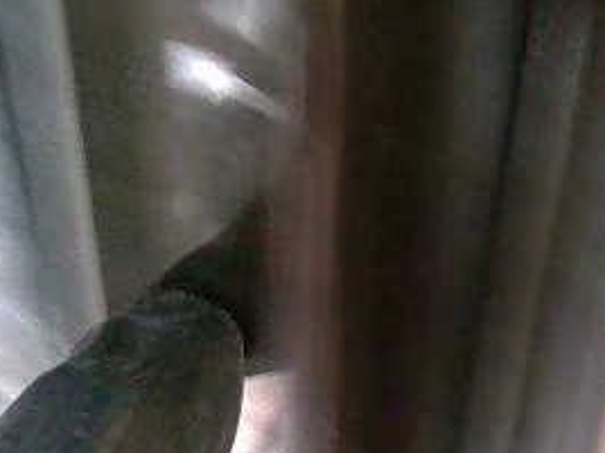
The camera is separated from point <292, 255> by 9 centimeters.
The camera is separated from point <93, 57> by 9 centimeters.
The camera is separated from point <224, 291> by 10 centimeters.
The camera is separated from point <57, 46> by 9 centimeters.
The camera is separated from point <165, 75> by 9 centimeters.
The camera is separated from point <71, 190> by 10 centimeters.
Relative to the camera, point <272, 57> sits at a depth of 8 centimeters.
